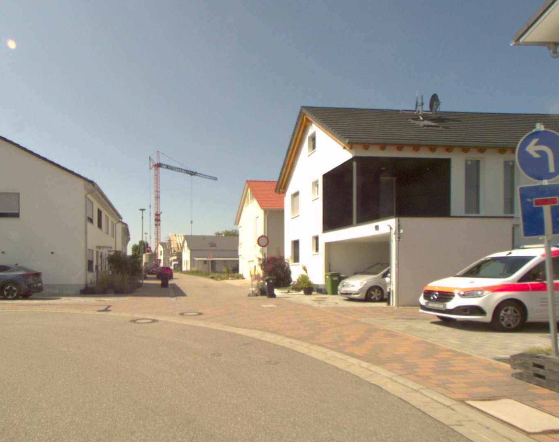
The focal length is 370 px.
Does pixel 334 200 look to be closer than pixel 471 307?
No

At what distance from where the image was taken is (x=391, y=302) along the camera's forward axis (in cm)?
1356

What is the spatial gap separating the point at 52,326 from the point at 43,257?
10443 millimetres

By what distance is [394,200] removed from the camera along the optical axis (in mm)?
20941

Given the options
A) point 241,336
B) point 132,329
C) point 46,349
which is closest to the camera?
point 46,349

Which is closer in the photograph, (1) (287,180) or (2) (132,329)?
(2) (132,329)

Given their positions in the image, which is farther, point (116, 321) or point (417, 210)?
point (417, 210)

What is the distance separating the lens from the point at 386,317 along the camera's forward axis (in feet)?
37.7

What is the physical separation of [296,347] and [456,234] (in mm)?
9107

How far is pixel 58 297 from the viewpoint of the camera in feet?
54.2

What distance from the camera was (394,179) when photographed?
20.9 meters

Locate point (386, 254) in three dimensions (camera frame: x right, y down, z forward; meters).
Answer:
(5.11, 1.80, 20.34)

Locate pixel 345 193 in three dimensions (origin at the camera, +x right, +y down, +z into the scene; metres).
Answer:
(3.00, -1.24, 19.98)

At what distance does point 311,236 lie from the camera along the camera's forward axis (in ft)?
68.3

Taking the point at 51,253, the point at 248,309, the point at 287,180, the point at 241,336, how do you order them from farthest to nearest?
the point at 287,180 > the point at 51,253 > the point at 248,309 > the point at 241,336

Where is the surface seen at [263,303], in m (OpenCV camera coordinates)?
(-0.70, 3.35, 15.16)

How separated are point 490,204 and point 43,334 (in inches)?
705

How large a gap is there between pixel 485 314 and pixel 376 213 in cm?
1226

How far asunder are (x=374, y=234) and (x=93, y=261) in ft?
50.9

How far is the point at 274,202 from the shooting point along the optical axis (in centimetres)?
3128

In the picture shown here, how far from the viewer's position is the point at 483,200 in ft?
60.3

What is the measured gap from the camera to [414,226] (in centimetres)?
1396

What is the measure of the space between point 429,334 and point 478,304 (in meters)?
1.10
